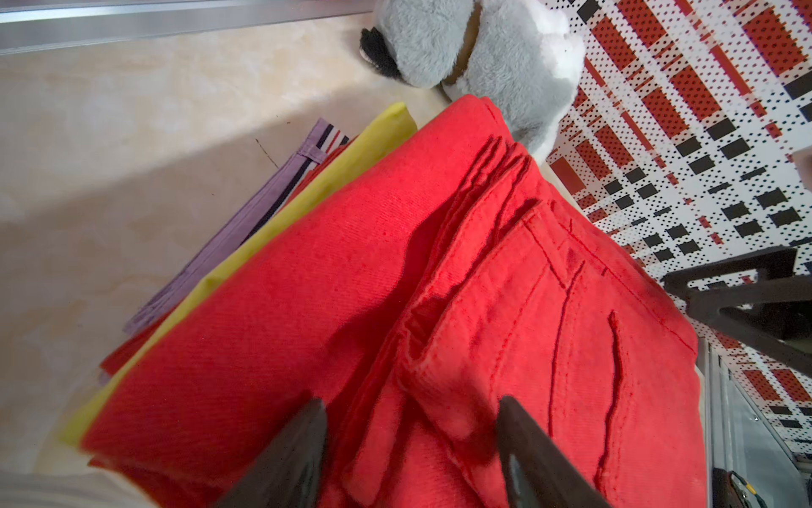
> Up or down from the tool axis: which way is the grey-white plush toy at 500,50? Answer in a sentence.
To aim directly at the grey-white plush toy at 500,50, the end effector must shift, in its own frame, up.
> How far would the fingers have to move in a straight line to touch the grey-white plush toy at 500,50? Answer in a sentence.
The grey-white plush toy at 500,50 lies roughly 325 millimeters from the fingertips.
